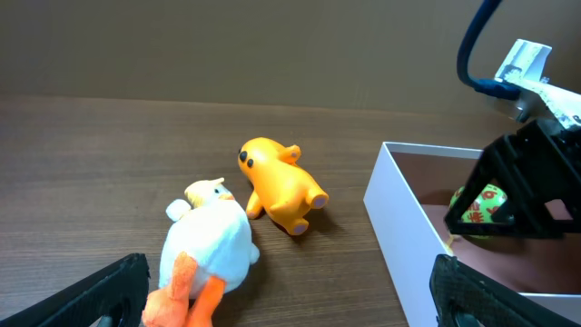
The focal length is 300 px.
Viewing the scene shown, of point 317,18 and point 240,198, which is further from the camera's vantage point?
point 317,18

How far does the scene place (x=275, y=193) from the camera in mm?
315

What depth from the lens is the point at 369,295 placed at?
10.98 inches

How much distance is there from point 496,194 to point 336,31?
0.392 m

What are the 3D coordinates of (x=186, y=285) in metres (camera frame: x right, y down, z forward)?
(-0.075, 0.086, 0.209)

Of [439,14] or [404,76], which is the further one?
[404,76]

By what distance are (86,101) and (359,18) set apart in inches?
20.73

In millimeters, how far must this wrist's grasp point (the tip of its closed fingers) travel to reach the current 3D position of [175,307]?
150

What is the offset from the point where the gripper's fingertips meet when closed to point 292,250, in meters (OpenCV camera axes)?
(0.003, 0.058, 0.218)

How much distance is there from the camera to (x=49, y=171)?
0.371 metres

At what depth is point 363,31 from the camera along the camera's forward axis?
56.2 centimetres

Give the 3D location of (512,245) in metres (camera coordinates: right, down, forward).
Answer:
(0.268, 0.099, 0.354)

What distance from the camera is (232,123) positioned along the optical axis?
0.534m

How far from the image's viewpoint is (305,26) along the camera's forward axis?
0.540 m

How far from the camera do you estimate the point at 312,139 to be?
0.520 metres

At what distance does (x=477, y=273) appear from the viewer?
3.00 inches

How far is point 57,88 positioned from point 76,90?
0.031 metres

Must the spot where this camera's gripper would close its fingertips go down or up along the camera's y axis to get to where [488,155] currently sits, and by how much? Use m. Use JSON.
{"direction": "up", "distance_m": 0.040}

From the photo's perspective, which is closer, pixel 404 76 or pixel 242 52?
pixel 242 52

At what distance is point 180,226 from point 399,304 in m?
0.211

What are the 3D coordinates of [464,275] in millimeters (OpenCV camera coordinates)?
(46, 30, 78)

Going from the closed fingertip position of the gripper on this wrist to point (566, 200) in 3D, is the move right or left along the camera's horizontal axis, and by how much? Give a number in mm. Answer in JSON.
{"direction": "right", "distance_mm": 156}

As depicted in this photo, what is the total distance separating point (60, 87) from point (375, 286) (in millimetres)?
620

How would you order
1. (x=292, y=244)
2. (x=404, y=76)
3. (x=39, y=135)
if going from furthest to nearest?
(x=404, y=76)
(x=39, y=135)
(x=292, y=244)

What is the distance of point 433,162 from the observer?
0.357 m

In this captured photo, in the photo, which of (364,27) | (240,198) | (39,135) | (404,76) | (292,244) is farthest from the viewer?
(404,76)
